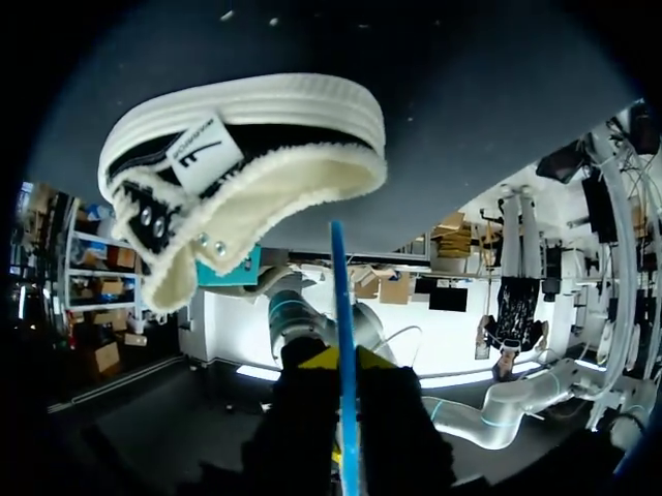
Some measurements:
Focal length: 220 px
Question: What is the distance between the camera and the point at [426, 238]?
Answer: 1392 mm

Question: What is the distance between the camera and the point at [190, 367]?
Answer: 3253 mm

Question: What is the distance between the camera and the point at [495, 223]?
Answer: 2292 mm

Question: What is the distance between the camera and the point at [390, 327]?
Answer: 3180 mm

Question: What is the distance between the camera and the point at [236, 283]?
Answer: 597 mm

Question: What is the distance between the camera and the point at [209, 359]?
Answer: 3437 mm

